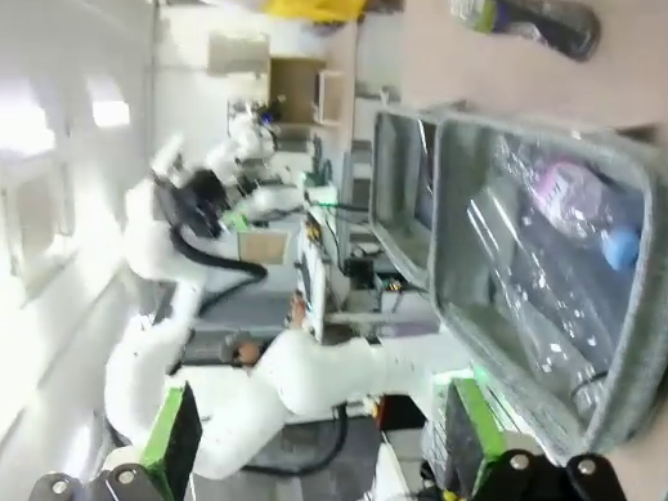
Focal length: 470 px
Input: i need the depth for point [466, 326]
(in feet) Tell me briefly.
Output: The camera is 1.6 ft from point [466, 326].
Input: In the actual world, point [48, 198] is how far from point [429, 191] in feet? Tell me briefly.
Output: I'd say 9.1 ft.
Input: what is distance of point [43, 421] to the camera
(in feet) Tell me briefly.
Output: Looks like 7.9 ft.
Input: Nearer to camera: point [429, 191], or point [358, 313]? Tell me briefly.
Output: The nearer one is point [429, 191].
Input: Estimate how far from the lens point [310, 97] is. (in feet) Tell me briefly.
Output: 7.8 ft.
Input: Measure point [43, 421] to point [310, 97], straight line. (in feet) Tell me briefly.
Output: ~8.4 ft
